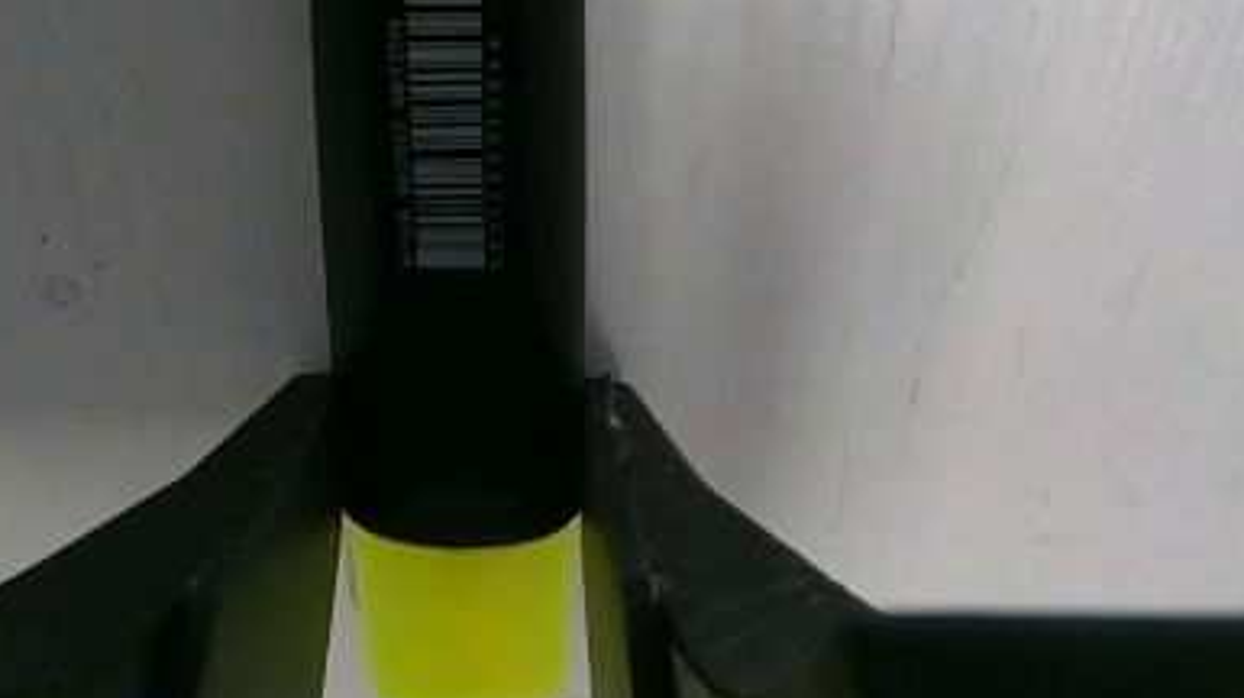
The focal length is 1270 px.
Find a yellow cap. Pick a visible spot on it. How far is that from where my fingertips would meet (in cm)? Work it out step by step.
Where the fingertips would meet: at (463, 404), depth ≈ 14.9 cm
Yellow cap: at (463, 628), depth ≈ 14.5 cm
Forward = object depth - fingertip depth = 14.5 - 14.9 = -0.4 cm
Right of the fingertips ≈ 0.0 cm
Down from the fingertips ≈ 2.5 cm
Straight-line distance = √(forward² + right² + down²) = √((-0.4)² + 0.0² + 2.5²) = 2.5 cm
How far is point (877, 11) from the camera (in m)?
0.124
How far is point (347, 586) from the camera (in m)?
0.166
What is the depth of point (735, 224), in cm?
13.8
